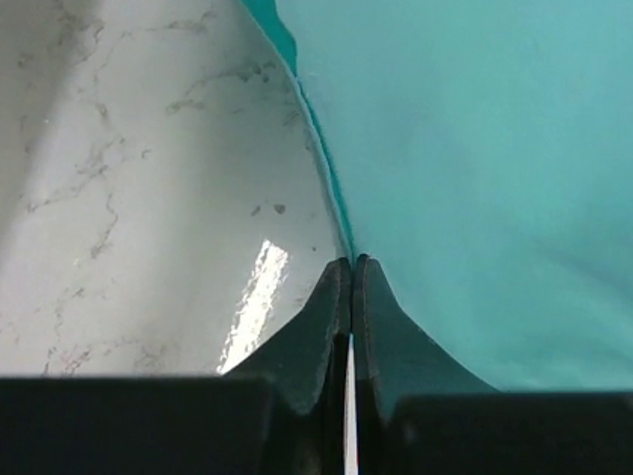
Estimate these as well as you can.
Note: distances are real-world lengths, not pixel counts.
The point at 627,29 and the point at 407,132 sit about 13 centimeters from each other.
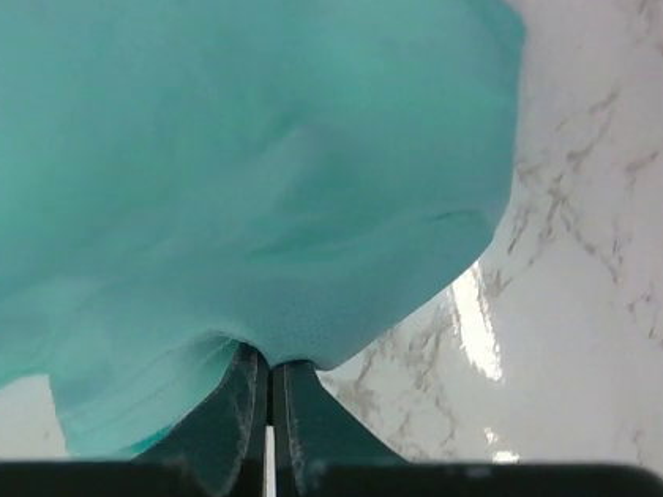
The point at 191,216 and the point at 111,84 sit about 8 centimeters from each other.
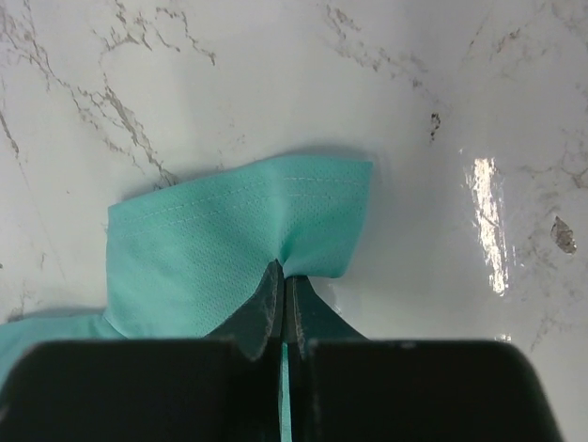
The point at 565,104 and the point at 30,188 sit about 24 centimeters from each other.
